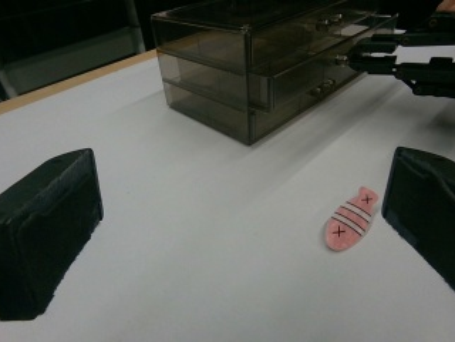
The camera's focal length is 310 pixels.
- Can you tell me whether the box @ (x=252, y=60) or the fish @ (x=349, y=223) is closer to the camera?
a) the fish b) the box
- a)
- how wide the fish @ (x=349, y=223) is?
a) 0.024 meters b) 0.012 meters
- a)
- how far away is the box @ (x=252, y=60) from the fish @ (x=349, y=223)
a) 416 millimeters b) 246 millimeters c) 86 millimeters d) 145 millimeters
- d)
